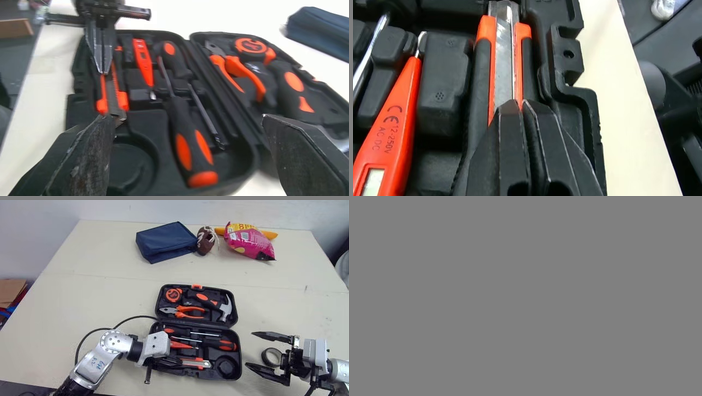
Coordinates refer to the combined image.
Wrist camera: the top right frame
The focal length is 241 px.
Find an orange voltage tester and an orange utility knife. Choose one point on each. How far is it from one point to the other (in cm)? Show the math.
Orange voltage tester: pixel (382, 153), depth ≈ 8.8 cm
Orange utility knife: pixel (504, 50), depth ≈ 12.1 cm
Difference in the image plane ≈ 6.5 cm
Depth difference = 12.1 - 8.8 = 3.3 cm
Total distance = √(difference in the image plane² + depth difference²) = √(6.5² + 3.3²) = 7.3 cm
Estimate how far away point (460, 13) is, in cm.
13.5
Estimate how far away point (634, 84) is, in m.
0.135
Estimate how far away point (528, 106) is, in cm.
9.8
